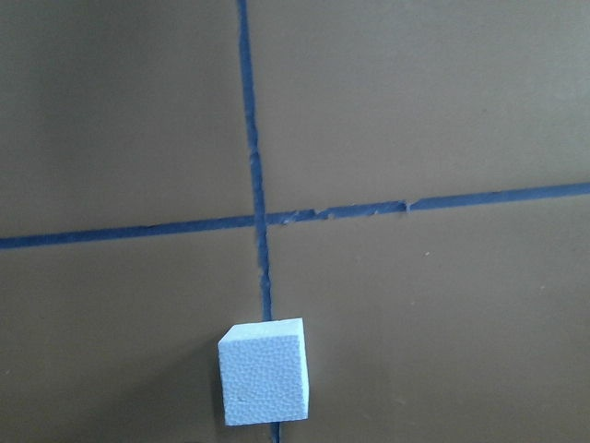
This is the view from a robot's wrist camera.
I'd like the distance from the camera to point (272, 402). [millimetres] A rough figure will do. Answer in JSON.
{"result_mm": 299}
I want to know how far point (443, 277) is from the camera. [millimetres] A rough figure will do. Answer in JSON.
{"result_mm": 361}
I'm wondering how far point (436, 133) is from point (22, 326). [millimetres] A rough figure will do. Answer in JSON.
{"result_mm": 395}
